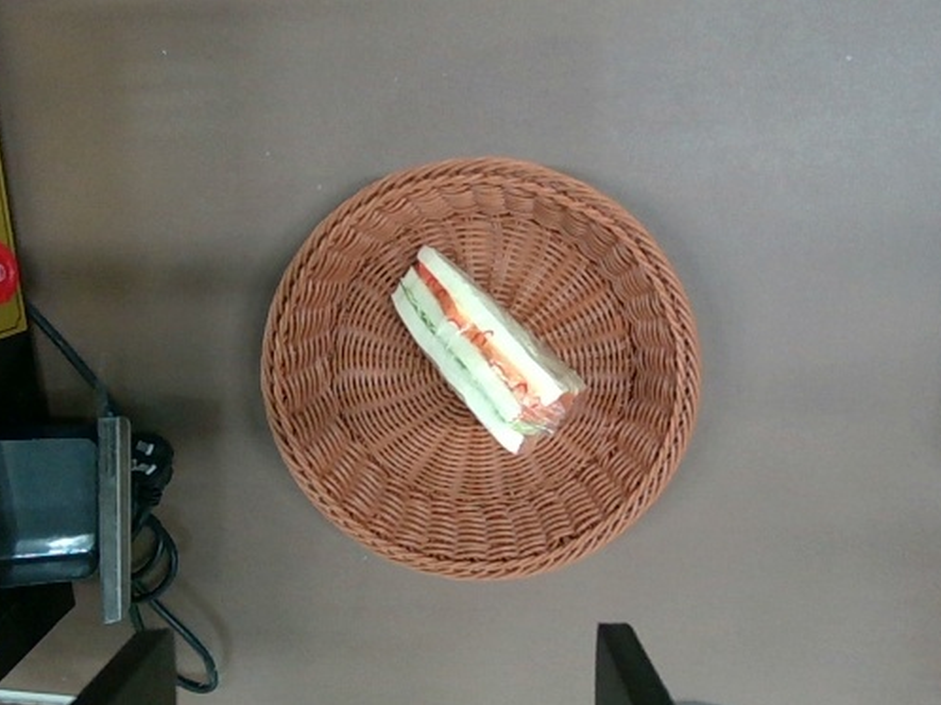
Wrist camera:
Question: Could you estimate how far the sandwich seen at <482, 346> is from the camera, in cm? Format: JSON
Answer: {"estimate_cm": 43.8}

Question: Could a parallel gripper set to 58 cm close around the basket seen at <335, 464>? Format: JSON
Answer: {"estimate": true}

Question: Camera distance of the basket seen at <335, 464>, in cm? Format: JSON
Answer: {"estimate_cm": 52.8}

